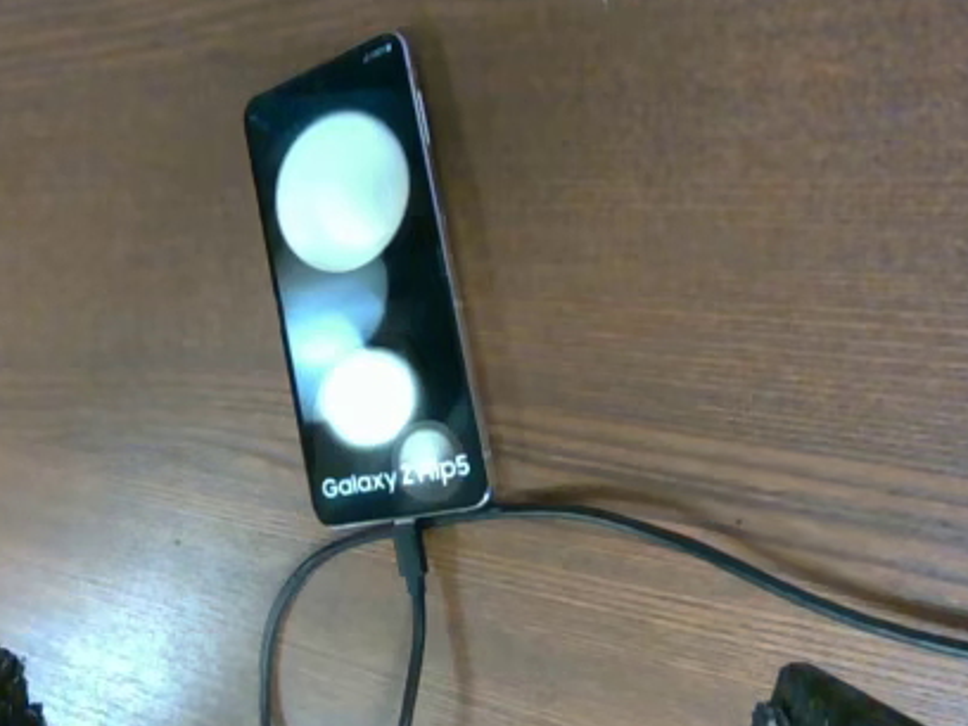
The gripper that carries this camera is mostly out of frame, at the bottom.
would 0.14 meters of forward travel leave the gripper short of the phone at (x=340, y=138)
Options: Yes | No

Yes

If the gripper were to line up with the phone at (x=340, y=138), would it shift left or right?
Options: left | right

left

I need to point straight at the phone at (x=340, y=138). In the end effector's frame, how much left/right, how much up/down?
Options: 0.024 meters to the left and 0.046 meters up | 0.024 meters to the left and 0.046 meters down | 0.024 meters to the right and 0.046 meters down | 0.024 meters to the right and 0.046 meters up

0.024 meters to the left and 0.046 meters up

